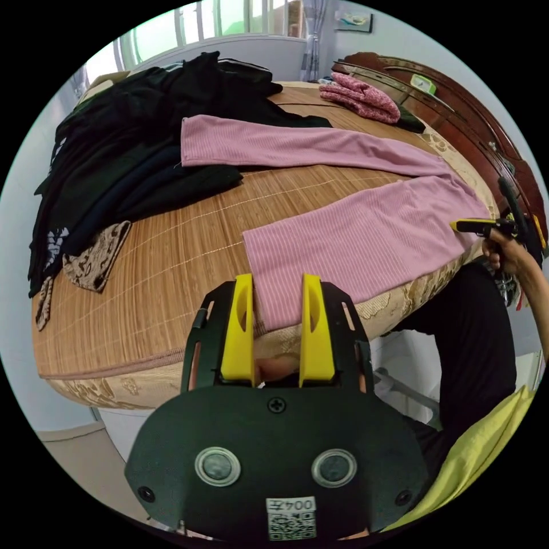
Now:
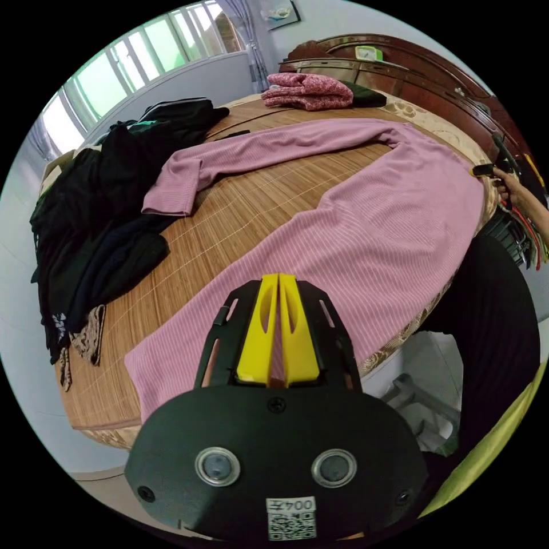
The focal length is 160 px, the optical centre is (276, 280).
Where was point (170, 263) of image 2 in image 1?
[244, 191]
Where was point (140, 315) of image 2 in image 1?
[197, 231]
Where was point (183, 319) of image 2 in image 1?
[270, 237]
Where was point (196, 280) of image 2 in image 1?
[279, 211]
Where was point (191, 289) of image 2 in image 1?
[274, 216]
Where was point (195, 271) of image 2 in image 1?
[277, 204]
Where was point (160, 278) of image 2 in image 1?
[230, 201]
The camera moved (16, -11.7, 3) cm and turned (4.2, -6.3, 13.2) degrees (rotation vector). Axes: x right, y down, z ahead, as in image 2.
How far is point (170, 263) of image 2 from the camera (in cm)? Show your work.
In image 1: (244, 191)
Lens distortion: too large to triangulate
Depth by eye ≈ 31.0 cm
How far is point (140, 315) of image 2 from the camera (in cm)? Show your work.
In image 1: (197, 231)
Lens distortion: too large to triangulate
Depth by eye ≈ 27.3 cm
